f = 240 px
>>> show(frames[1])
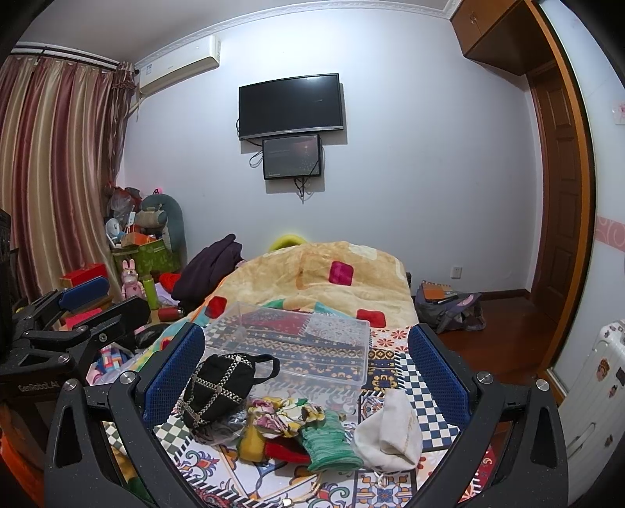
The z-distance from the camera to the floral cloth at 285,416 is 0.22 metres.
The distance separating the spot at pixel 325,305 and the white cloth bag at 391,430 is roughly 0.47 metres.
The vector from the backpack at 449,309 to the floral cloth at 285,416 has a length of 1.39 metres.
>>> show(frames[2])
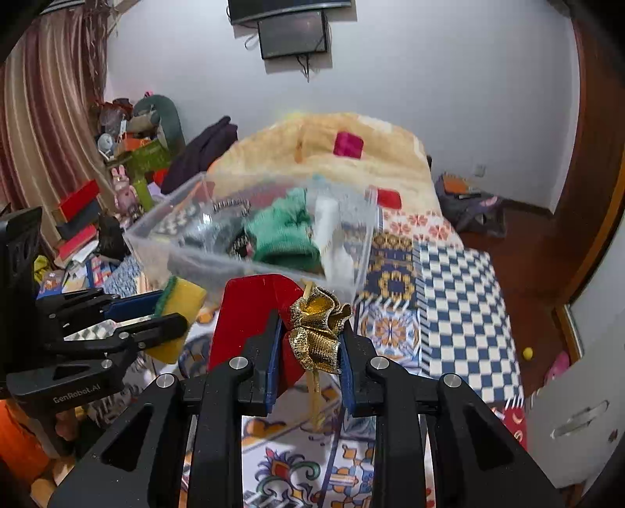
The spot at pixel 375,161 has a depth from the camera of 0.64 metres.
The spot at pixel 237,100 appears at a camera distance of 1.33 metres.
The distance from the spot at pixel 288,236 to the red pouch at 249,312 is 0.08 metres.
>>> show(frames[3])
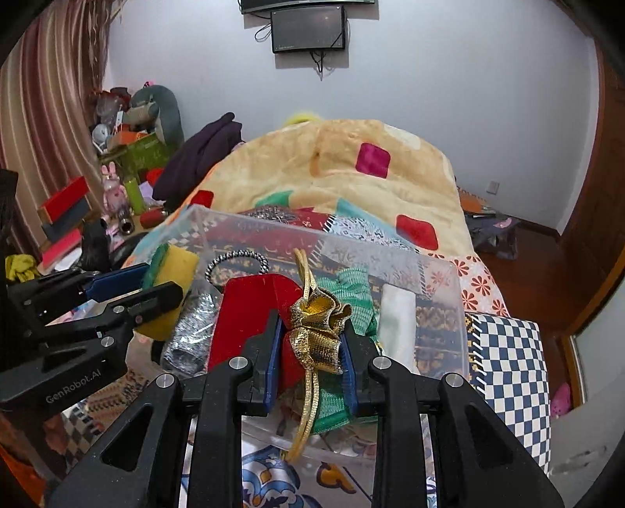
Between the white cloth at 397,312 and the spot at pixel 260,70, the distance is 1.52 metres.
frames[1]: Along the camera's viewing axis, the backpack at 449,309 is 1.27 metres out.
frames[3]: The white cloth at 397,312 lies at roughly 0.14 metres from the camera.
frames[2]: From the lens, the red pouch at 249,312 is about 0.13 metres away.
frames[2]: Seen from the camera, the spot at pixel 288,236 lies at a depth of 0.19 metres.
